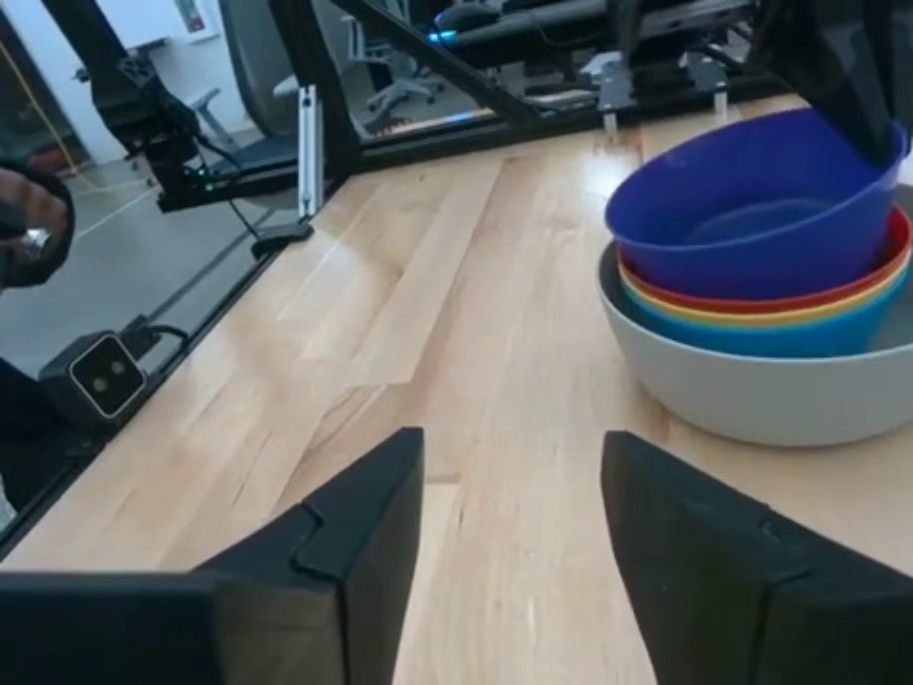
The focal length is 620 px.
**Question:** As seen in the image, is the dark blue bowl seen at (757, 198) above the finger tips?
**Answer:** yes

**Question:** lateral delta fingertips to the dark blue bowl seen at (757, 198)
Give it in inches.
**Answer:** right 5.3

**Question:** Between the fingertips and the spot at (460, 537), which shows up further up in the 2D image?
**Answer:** the fingertips

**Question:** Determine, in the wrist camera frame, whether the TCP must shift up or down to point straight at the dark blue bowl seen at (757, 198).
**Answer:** up

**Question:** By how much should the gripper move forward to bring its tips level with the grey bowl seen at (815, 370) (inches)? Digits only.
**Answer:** 4.2

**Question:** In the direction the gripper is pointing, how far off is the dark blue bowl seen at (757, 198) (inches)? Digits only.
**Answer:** 8.5

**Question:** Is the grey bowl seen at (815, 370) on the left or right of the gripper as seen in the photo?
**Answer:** right

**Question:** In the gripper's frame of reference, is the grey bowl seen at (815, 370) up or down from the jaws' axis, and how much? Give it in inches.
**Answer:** down 1.1

